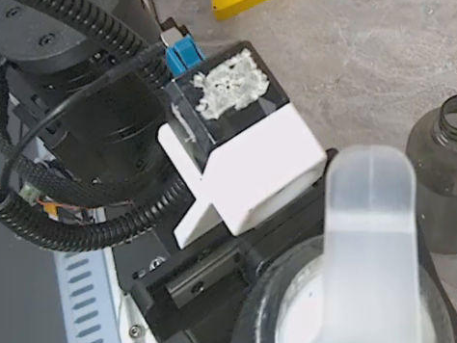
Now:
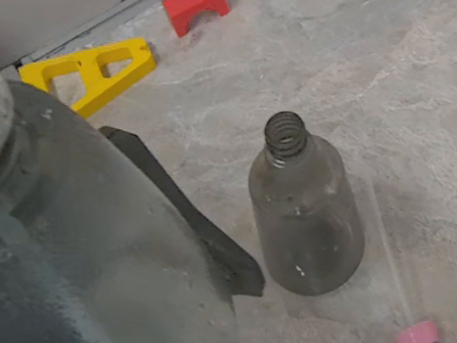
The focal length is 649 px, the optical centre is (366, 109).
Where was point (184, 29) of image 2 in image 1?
out of view
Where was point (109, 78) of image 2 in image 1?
out of view
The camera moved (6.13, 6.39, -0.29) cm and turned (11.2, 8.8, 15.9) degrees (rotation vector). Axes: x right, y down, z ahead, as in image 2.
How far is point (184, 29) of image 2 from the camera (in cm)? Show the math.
Same point in image 1: out of view, so can't triangulate
Depth ≈ 69.4 cm
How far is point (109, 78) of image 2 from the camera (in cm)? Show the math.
Same point in image 1: out of view, so can't triangulate
Depth ≈ 65.0 cm
